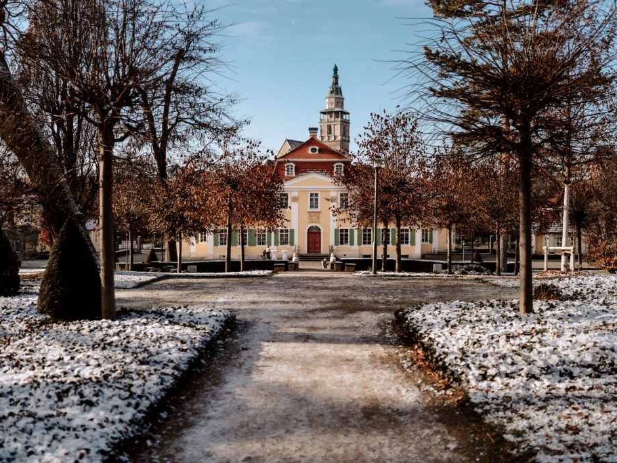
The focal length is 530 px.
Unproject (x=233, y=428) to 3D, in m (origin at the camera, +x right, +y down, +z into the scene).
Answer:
(-0.79, 2.06, 5.59)

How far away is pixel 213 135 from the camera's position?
2299cm

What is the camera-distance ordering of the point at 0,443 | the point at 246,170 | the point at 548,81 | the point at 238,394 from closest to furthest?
the point at 0,443 → the point at 238,394 → the point at 548,81 → the point at 246,170

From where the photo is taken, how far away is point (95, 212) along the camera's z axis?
3602 centimetres

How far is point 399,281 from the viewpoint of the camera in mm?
18389

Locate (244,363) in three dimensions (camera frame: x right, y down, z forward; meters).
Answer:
(-0.94, 1.95, 7.88)

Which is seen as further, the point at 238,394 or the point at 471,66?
the point at 471,66

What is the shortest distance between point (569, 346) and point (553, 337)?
1.17 feet

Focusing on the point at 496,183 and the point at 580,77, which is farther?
the point at 496,183

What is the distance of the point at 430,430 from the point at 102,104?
7.27m

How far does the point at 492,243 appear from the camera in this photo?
6475 cm

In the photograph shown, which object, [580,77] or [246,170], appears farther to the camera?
[246,170]

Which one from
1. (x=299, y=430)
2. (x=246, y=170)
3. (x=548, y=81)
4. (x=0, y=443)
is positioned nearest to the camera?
(x=0, y=443)

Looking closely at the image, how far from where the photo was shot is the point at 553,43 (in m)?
8.61

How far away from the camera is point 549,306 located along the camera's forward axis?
9398 millimetres

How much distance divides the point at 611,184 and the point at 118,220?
29.1 meters

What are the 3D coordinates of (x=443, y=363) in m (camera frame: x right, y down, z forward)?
(1.85, 1.80, 7.27)

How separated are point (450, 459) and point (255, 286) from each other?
12179 millimetres

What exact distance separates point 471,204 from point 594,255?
8125mm

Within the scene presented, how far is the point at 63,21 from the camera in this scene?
32.6 feet

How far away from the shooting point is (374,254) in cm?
2248

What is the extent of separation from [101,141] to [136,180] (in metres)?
13.4

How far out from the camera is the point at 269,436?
5.37 meters
